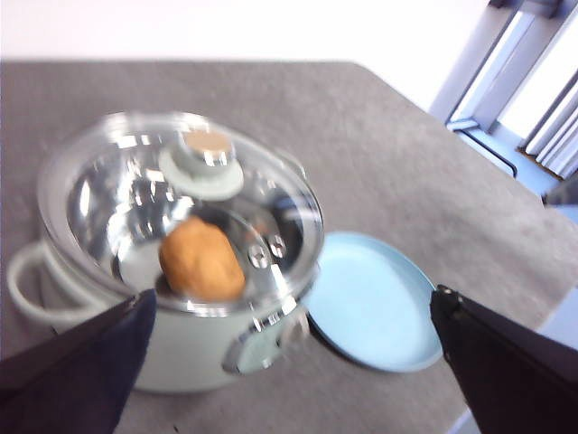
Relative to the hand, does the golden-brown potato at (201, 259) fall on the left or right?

left

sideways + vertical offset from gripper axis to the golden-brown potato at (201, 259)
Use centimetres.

left: 8.2 cm, down: 8.8 cm

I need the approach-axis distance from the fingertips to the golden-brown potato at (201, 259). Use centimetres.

20.9 cm

